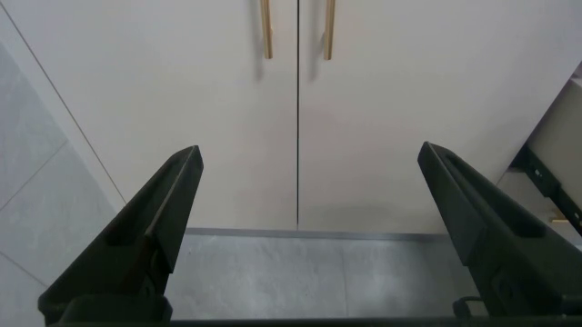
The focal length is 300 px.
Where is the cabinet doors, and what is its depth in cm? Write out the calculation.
Location: (391, 108)
Endpoints: (300, 117), (541, 117)
Span in the image = 541 − 300 = 241 px
Actual span ≈ 39.6 cm
Distance from the camera = focal length × actual span / span in the image = 300 × 39.6 / 241 = 49.3 cm
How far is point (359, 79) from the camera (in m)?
0.444
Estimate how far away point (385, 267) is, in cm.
79.9
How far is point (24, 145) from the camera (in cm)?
45.9
